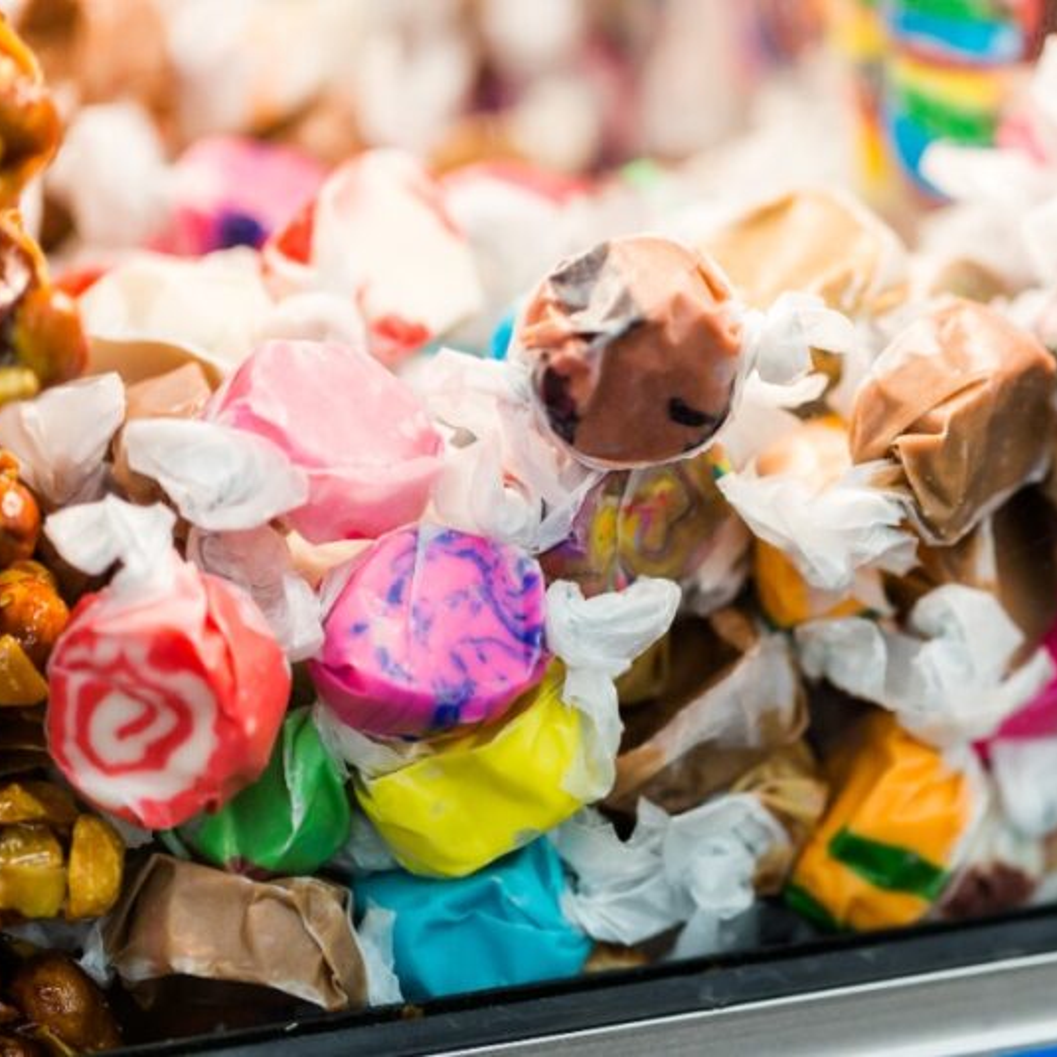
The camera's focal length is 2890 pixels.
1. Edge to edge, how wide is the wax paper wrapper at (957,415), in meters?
Approximately 0.026 meters.
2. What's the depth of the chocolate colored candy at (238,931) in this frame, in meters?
Approximately 0.302 meters.
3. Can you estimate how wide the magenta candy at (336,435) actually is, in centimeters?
Approximately 2.4 centimeters.
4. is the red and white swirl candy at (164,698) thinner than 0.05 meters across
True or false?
True.
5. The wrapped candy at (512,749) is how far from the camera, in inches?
Approximately 11.9 inches.
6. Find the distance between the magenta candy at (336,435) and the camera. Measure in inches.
Approximately 11.7 inches.
